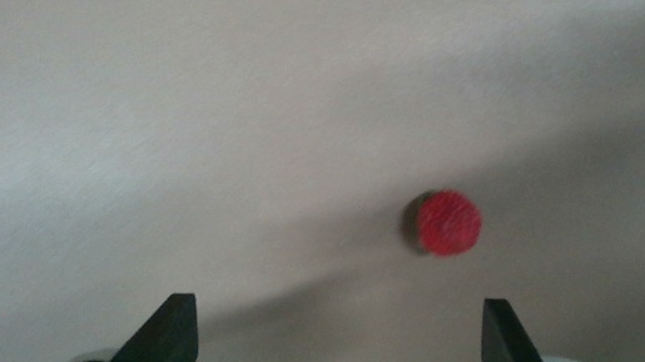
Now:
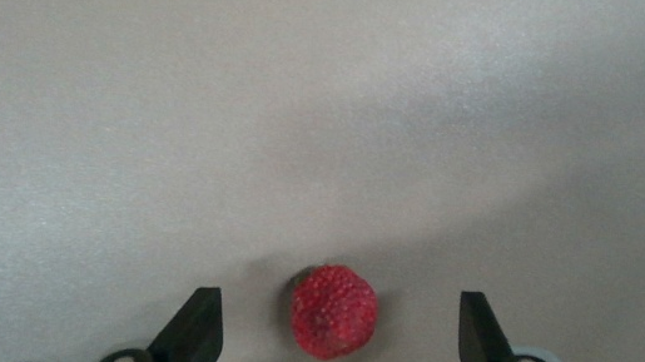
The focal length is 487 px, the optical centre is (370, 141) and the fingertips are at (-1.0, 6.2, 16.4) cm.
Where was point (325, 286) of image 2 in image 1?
[447, 203]
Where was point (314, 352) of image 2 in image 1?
[437, 250]
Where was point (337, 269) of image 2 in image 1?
[453, 193]
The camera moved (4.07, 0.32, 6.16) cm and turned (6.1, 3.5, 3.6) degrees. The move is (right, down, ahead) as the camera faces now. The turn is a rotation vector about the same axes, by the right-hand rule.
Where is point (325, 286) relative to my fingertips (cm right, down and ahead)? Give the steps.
Same point in image 1: (447, 203)
Lens distortion: small
With the camera's turn undone = (447, 203) rotated by (-6.1, -3.5, -3.6) degrees = (423, 252)
Shift in x = 423 − 325 = 98 px
Pixels from centre = 423 − 370 = 53 px
Depth = (focal length × move right − pixels from centre × move ahead) ÷ shift = (487 × 4.07 − 53 × 6.16) ÷ 98 = (1982.09 − 326.48) ÷ 98 = 1655.61 ÷ 98 = 16.9 cm
Right of the camera = (x − centre x) × depth ÷ focal length = (325 − 370) × 16.9 ÷ 487 = -1.6 cm
Down from the camera = (y − centre y) × depth ÷ focal length = (286 − 141) × 16.9 ÷ 487 = 5.0 cm
From the fingertips = (right, down, depth) − fingertips = (-1.6, 5.0, 16.9) − (-1.0, 6.2, 16.4) = (-0.6, -1.2, 0.5) cm
Between the fingers? maybe
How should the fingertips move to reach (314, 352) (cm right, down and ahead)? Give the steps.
Same point in image 1: (437, 250)
Lens distortion: small
With the camera's turn undone = (437, 250) rotated by (-6.1, -3.5, -3.6) degrees = (417, 301)
Shift in x = 417 − 314 = 103 px
Pixels from centre = 417 − 370 = 47 px
Depth = (focal length × move right − pixels from centre × move ahead) ÷ shift = (487 × 4.07 − 47 × 6.16) ÷ 103 = (1982.09 − 289.52) ÷ 103 = 1692.57 ÷ 103 = 16.4 cm
Right of the camera = (x − centre x) × depth ÷ focal length = (314 − 370) × 16.4 ÷ 487 = -1.9 cm
Down from the camera = (y − centre y) × depth ÷ focal length = (352 − 141) × 16.4 ÷ 487 = 7.1 cm
From the fingertips = (right, down, depth) − fingertips = (-1.9, 7.1, 16.4) − (-1.0, 6.2, 16.4) = (-0.9, 0.9, 0.0) cm
Between the fingers? yes
